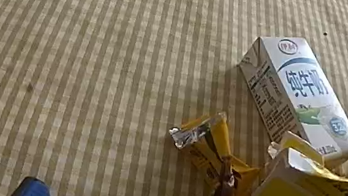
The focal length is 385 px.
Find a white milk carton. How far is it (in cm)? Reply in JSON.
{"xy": [297, 96], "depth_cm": 27.8}
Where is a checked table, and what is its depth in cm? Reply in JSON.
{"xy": [96, 30], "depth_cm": 29.7}
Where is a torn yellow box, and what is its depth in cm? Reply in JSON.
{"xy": [311, 185], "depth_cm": 21.8}
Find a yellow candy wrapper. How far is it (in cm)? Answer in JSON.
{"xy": [216, 159], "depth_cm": 23.3}
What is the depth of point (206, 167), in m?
0.25
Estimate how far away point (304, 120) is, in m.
0.27
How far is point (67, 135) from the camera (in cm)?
23.8
